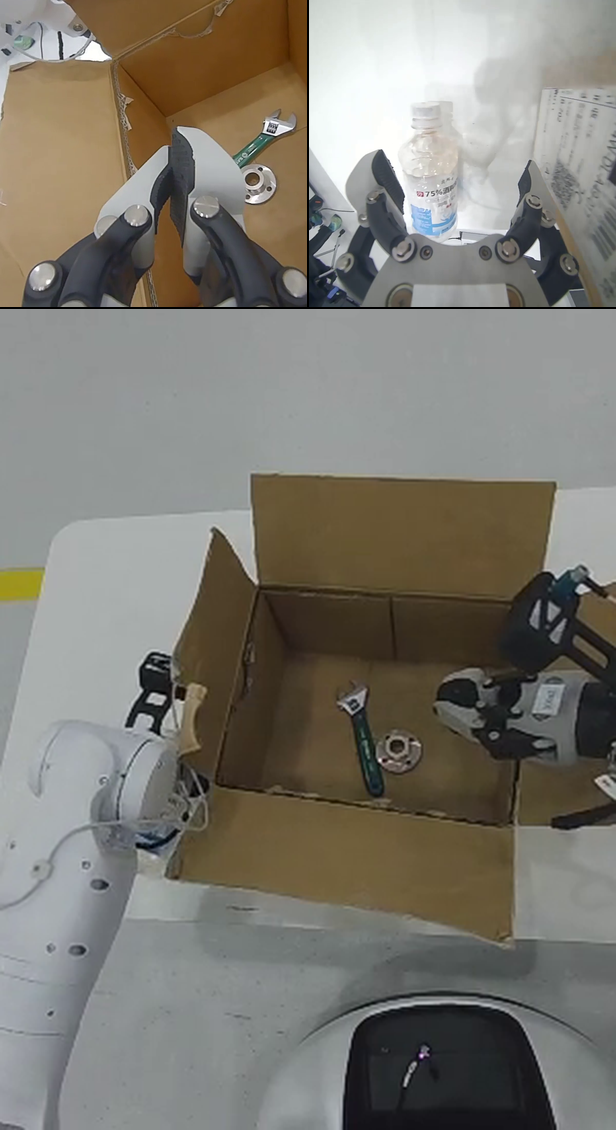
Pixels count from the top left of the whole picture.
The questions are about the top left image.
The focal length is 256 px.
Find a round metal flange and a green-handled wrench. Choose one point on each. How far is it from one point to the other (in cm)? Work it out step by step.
Round metal flange: pixel (257, 184), depth ~ 33.1 cm
Green-handled wrench: pixel (264, 133), depth ~ 35.5 cm
Offset in the image plane ~ 7.0 cm
Depth offset = 35.5 - 33.1 = 2.4 cm
Distance = sqrt(offset in the image plane**2 + depth offset**2) = sqrt(7.0**2 + 2.4**2) = 7.4 cm
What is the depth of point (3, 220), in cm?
20.1
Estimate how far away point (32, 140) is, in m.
0.242
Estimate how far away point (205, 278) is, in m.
0.088
